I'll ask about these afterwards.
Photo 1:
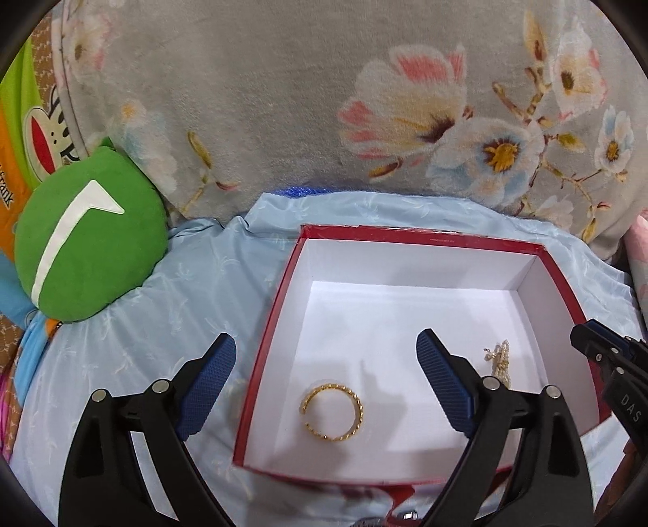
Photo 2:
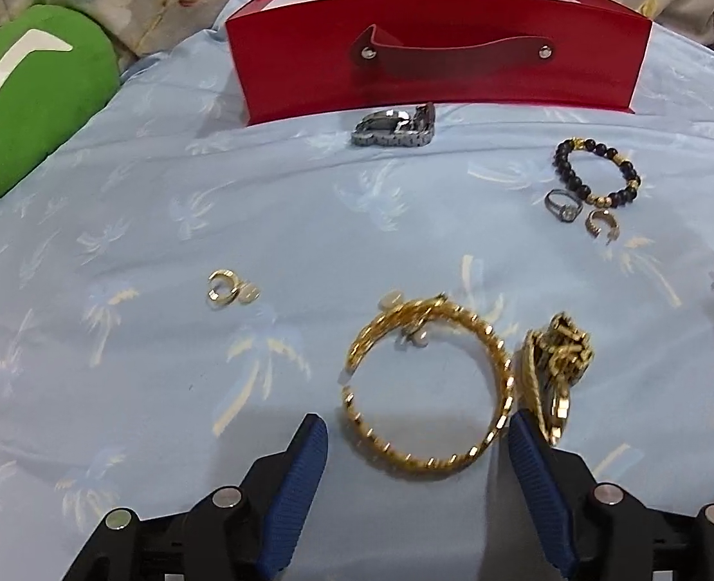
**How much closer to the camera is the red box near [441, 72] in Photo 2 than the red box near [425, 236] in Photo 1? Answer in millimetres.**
44

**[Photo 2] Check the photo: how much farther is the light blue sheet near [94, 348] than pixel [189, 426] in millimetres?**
31

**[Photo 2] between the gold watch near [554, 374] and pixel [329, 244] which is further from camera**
pixel [329, 244]

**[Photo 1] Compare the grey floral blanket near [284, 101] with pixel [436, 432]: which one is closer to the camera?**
pixel [436, 432]

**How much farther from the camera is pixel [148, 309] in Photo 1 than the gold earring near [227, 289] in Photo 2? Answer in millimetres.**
126

